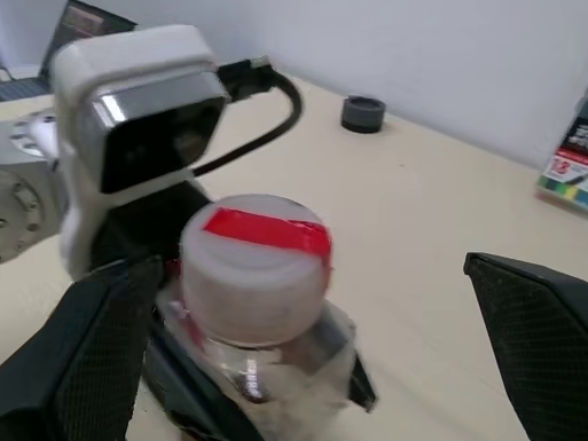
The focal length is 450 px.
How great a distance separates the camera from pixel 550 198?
1.891ft

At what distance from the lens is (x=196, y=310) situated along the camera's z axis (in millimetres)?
115

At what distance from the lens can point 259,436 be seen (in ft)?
0.40

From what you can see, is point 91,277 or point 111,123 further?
point 111,123

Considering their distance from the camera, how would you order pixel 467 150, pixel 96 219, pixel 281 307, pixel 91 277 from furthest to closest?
pixel 467 150, pixel 96 219, pixel 281 307, pixel 91 277

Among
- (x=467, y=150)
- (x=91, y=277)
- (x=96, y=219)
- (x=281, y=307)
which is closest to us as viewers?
(x=91, y=277)

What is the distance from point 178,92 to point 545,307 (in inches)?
4.19

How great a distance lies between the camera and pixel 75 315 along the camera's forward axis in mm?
68

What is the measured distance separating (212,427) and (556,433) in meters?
0.08

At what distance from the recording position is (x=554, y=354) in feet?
0.24

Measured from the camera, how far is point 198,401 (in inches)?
4.84

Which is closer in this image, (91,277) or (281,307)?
(91,277)

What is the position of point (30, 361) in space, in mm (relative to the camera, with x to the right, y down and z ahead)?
(-36, 20, 60)

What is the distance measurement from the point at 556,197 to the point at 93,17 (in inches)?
38.79

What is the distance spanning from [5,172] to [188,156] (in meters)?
0.09

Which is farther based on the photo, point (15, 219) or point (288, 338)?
point (15, 219)

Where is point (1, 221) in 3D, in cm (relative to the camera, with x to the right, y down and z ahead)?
(-13.1, 0.1, 19.4)

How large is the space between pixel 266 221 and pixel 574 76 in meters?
0.64

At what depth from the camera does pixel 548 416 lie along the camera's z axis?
76 mm

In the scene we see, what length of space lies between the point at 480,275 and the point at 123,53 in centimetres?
11.2

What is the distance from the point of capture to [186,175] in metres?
0.18

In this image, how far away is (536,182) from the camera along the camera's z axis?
1.874ft

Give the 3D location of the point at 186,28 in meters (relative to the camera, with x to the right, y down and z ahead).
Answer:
(-0.034, -0.060, 0.140)
